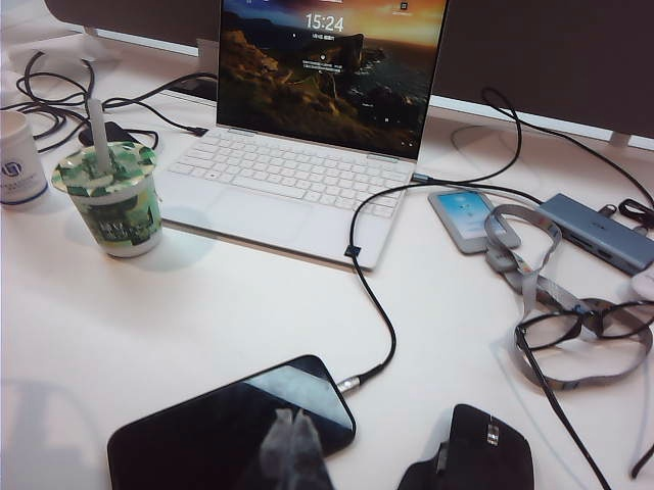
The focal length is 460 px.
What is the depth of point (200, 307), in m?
0.432
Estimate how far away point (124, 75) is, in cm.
83.5
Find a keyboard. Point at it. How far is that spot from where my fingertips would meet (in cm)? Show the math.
Where the fingertips would meet: pixel (289, 424), depth: about 9.6 cm
Keyboard: pixel (305, 173), depth: about 59.0 cm
Ahead = object depth - fingertip depth = 59.0 - 9.6 = 49.4 cm
Right of the fingertips: about -2.7 cm
Down from the fingertips: about -12.7 cm
Straight-line distance = sqrt(ahead^2 + right^2 + down^2) = sqrt(49.4^2 + (-2.7)^2 + (-12.7)^2) = 51.1 cm
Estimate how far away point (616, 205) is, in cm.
55.4
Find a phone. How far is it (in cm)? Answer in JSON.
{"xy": [196, 444], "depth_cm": 32.6}
